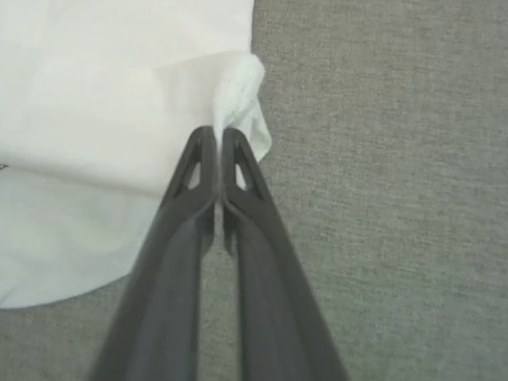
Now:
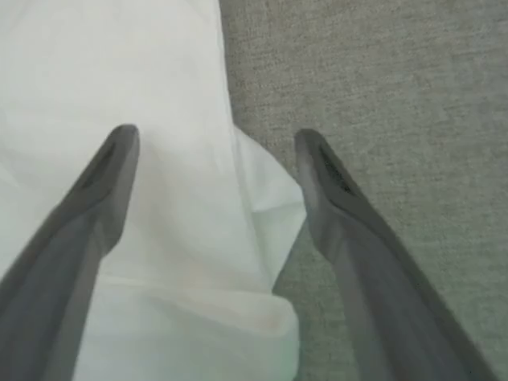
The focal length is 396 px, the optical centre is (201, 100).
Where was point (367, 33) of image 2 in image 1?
[359, 34]
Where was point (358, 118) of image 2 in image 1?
[335, 90]
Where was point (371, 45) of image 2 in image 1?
[359, 43]
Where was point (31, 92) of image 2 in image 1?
out of view
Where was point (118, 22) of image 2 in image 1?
out of view
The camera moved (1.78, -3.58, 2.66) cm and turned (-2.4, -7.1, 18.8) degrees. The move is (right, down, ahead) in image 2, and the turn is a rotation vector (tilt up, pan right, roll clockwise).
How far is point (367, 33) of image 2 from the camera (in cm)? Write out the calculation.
Match in image 1: (359, 34)
Lens distortion: small
Without the rotation = (359, 34) rotated by (2.4, 7.1, -18.8) degrees = (385, -46)
Shift in y = -46 - 33 = -79 px
Pixels from centre = -46 - 100 = -146 px
Depth = (focal length * move down - pixels from centre * move ahead) / shift = (396 * (-3.58) - (-146) * 2.66) / (-79) = (-1417.68 - (-388.36)) / (-79) = -1029.32 / (-79) = 13.0 cm
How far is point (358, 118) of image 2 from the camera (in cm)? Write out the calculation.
Match in image 1: (335, 90)
Lens distortion: small
Without the rotation = (335, 90) rotated by (2.4, 7.1, -18.8) degrees = (378, 19)
Shift in y = 19 - 118 = -99 px
Pixels from centre = 19 - 100 = -81 px
Depth = (focal length * move down - pixels from centre * move ahead) / shift = (396 * (-3.58) - (-81) * 2.66) / (-99) = (-1417.68 - (-215.46)) / (-99) = -1202.22 / (-99) = 12.1 cm
